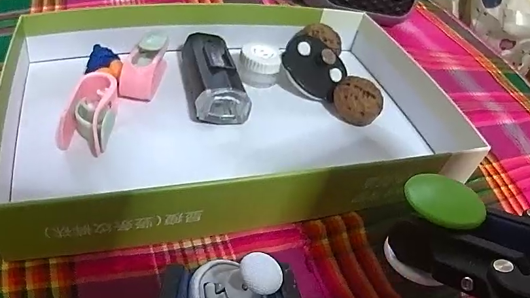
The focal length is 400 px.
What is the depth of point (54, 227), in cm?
13.3
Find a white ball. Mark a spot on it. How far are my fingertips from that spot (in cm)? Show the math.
Where the fingertips would meet: pixel (226, 277), depth ≈ 13.1 cm
White ball: pixel (262, 272), depth ≈ 10.3 cm
Ahead = object depth - fingertip depth = 10.3 - 13.1 = -2.8 cm
Right of the fingertips ≈ 0.9 cm
Down from the fingertips ≈ -0.9 cm
Total distance = √(ahead² + right² + down²) = √((-2.8)² + 0.9² + (-0.9)²) = 3.1 cm
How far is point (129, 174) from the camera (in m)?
0.18
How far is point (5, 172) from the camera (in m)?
0.16
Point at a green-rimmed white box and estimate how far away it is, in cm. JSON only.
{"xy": [40, 208], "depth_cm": 12.4}
